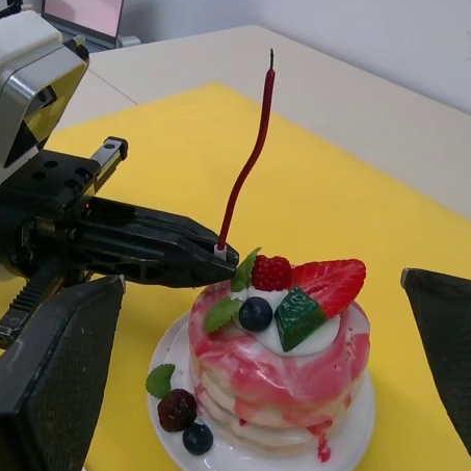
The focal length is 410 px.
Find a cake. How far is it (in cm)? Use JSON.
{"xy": [278, 385], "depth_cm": 16.0}
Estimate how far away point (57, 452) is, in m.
0.065
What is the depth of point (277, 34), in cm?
76.4
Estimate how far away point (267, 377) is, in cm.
16.0
